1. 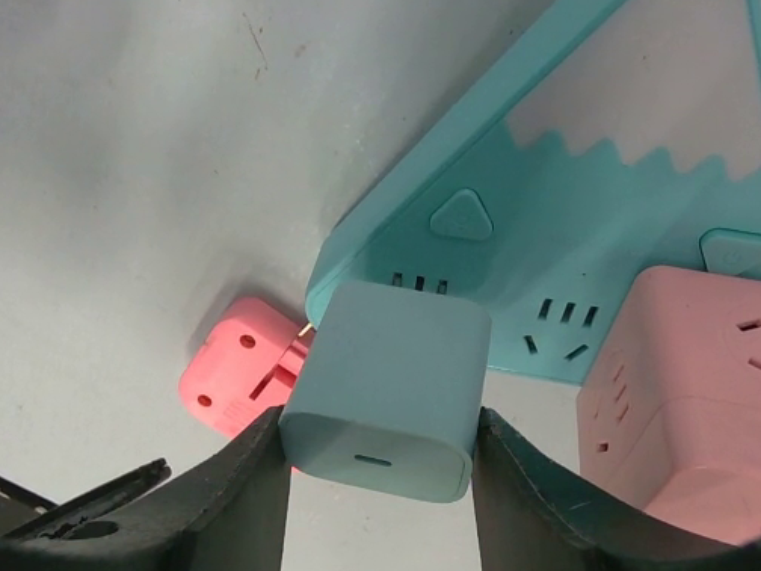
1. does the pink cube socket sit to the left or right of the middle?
right
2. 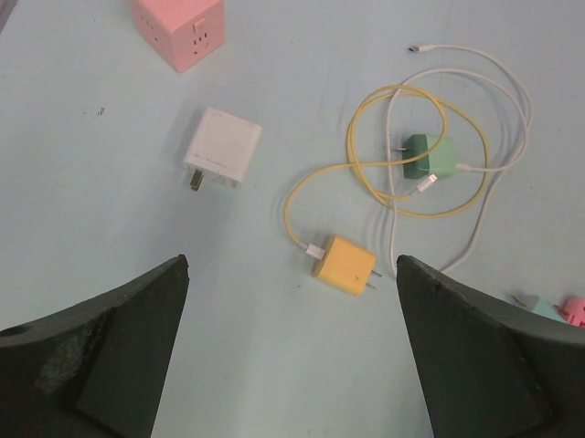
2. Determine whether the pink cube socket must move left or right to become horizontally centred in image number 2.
right
